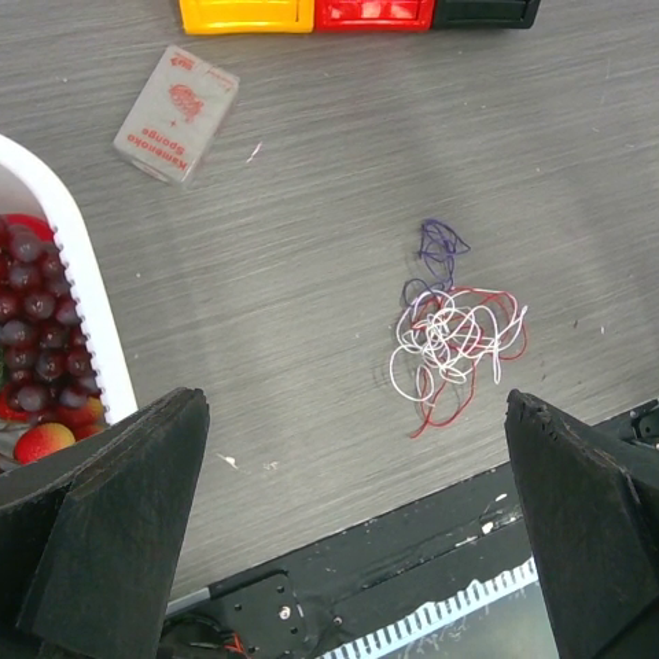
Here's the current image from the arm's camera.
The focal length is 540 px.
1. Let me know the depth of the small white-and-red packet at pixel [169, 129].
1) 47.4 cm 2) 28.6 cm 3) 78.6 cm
1
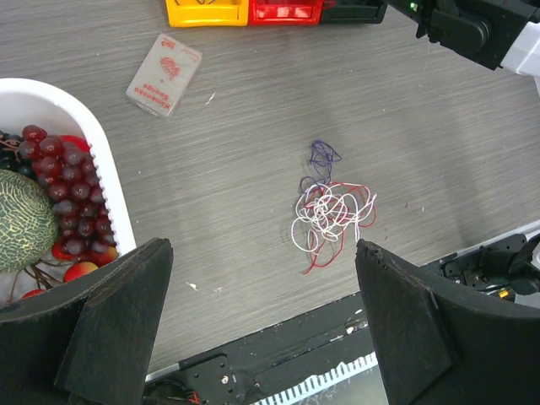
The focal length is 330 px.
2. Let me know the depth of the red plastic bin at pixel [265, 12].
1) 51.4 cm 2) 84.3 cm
1
